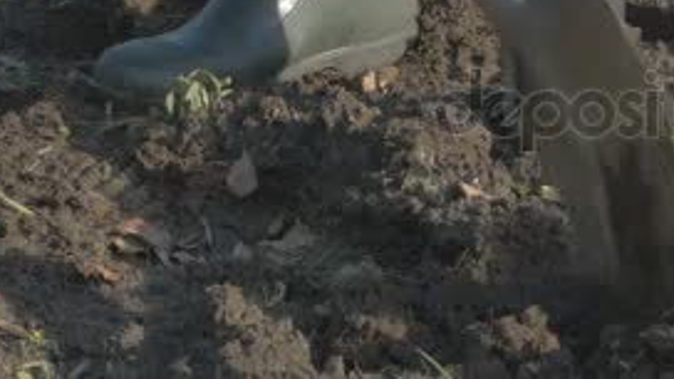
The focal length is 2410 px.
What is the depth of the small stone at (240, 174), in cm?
320.1
